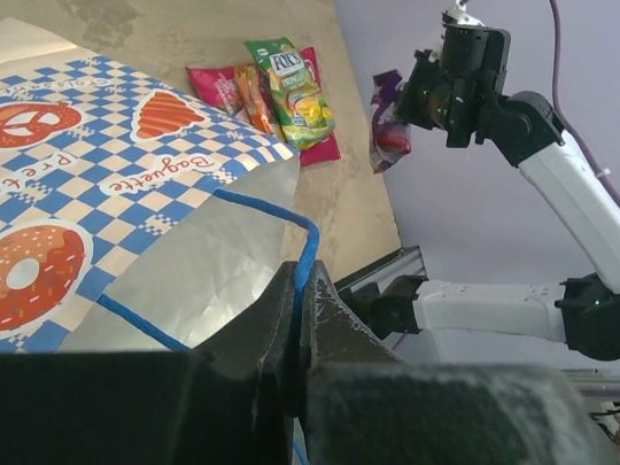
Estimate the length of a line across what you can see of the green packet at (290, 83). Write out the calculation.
Actual size ≈ 16.0 cm
Edge pixels: (273, 41), (315, 142)
Size in pixels = √((315 - 273)² + (142 - 41)²) = 109 px
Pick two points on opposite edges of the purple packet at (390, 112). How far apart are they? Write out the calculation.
Actual size ≈ 15.4 cm
Edge pixels: (390, 71), (390, 167)
Size in pixels = 167 - 71 = 96 px
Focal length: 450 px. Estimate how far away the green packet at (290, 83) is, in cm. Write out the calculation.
Depth = focal length × actual size / size in pixels = 450 × 16.0 / 109 = 66.1 cm
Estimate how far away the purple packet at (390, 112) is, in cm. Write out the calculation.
Depth = focal length × actual size / size in pixels = 450 × 15.4 / 96 = 72.2 cm
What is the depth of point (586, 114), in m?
0.747
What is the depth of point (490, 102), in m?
0.487
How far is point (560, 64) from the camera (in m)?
0.758
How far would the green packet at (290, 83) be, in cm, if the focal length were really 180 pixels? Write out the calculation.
Depth = focal length × actual size / size in pixels = 180 × 16.0 / 109 = 26.4 cm
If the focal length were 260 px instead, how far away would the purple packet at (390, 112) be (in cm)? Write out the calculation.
Depth = focal length × actual size / size in pixels = 260 × 15.4 / 96 = 41.7 cm
